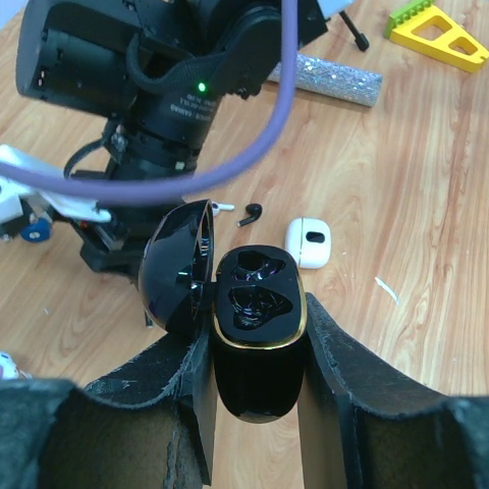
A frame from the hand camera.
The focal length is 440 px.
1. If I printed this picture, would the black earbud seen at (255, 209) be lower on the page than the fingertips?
No.
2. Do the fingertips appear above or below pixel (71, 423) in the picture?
The fingertips appear above pixel (71, 423) in the picture.
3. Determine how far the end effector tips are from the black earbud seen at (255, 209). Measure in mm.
Around 323 mm to the black earbud seen at (255, 209).
